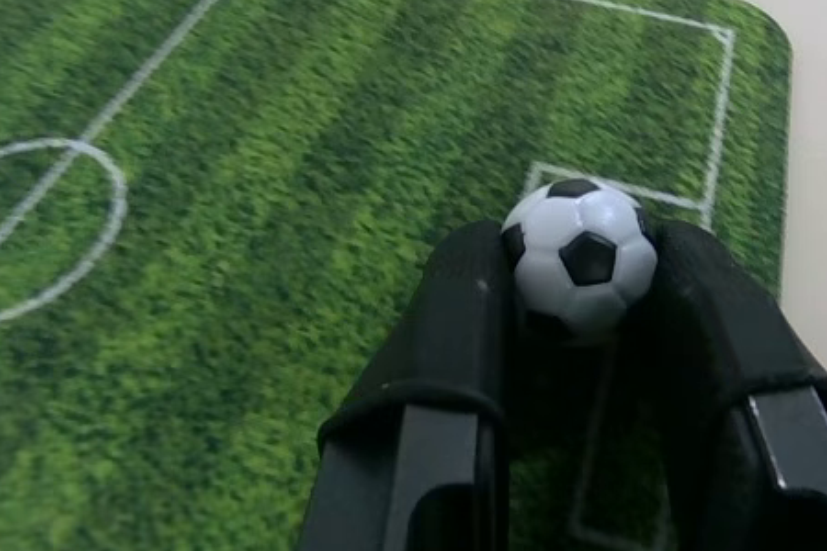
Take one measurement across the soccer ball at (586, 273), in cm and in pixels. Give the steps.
True size ≈ 2.0 cm
Edge pixels: (559, 180), (605, 335)
Size in the image = sqrt((605 - 559)^2 + (335 - 180)^2) = 162 px
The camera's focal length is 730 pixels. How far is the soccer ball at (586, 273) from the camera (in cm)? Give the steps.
Distance = focal length * true size / size in the image = 730 * 2.0 / 162 = 9.0 cm
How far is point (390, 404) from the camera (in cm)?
6.3
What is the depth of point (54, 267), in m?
0.110
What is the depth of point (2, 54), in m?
0.141
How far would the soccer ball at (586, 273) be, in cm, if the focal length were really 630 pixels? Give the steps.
Distance = focal length * true size / size in the image = 630 * 2.0 / 162 = 7.8 cm
